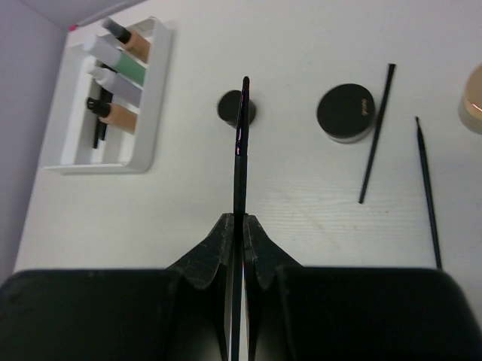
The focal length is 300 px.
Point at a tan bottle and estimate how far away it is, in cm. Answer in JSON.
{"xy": [132, 41], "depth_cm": 49.0}
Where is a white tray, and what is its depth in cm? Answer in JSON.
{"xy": [68, 150], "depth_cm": 60.9}
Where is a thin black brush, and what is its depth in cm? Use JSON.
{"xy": [424, 162], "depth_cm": 29.4}
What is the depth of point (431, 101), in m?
0.304
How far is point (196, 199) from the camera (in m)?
0.425
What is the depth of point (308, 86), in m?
0.377
